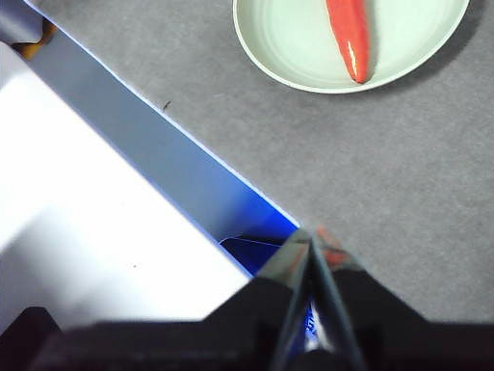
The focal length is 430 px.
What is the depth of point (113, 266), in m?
0.364
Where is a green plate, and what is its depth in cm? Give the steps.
Position in the image: (411, 10)
Edge pixels: (233, 13), (468, 3)
Size in the image = sqrt((468 - 233)^2 + (13 - 3)^2) = 235 px
Physical size ≈ 19.3 cm
Distance = focal length * physical size / size in the image = 430 * 19.3 / 235 = 35.3 cm
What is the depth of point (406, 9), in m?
0.365
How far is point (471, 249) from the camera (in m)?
0.294
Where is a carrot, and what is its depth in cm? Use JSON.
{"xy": [345, 0], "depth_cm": 34.8}
